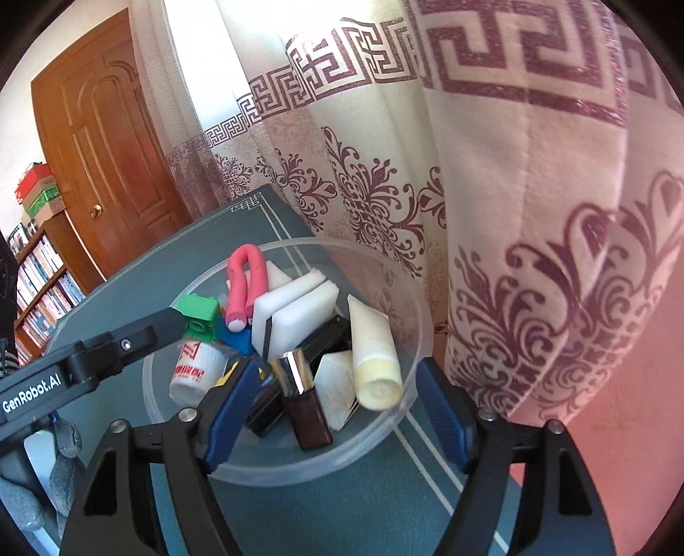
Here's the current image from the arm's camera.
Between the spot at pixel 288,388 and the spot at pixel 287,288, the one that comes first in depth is the spot at pixel 288,388.
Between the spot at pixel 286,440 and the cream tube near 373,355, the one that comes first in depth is the cream tube near 373,355.
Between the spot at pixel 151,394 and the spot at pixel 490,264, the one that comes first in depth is the spot at pixel 490,264.
